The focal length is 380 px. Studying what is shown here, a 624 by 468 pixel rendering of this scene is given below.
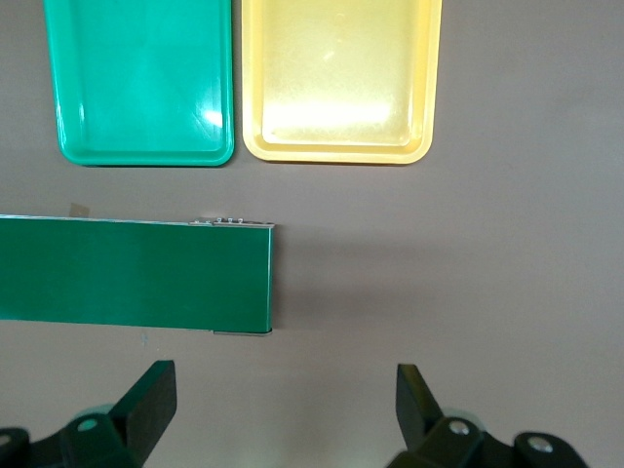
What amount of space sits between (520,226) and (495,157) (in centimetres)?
11.3

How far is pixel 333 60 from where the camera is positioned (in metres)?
0.535

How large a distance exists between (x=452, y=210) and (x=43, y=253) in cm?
58.9

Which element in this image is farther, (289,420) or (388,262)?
(289,420)

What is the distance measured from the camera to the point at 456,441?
9.8 cm

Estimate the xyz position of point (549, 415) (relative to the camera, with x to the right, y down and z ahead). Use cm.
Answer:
(39.1, 30.0, 62.2)

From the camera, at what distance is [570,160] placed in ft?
1.812

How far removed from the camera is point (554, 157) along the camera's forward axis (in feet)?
1.811

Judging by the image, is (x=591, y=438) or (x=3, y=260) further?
(x=591, y=438)

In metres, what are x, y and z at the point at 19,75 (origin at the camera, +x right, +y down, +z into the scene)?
(-0.431, -0.233, 0.545)

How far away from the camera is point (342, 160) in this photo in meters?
0.536

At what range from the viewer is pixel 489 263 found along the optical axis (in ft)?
1.904

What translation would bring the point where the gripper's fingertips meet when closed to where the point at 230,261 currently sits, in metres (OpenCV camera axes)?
(-0.104, -0.024, 0.355)

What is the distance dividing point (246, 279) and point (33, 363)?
0.413 m

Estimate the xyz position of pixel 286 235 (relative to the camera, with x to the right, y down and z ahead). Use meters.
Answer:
(-0.043, 0.000, 0.578)

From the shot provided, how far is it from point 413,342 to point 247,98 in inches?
17.73

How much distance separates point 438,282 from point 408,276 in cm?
4.8

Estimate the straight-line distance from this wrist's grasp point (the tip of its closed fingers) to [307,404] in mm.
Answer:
512

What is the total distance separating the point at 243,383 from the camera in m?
0.621

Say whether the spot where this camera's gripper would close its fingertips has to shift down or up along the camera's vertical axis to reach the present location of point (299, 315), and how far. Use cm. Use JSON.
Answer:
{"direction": "down", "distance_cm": 6.7}

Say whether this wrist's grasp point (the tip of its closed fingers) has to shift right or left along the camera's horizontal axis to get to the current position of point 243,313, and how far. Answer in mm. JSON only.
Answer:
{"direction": "left", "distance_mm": 89}

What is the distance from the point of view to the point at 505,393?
616 millimetres

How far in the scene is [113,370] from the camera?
2.036ft

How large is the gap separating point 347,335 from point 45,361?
50.2cm

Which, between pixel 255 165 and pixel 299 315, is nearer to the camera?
pixel 255 165
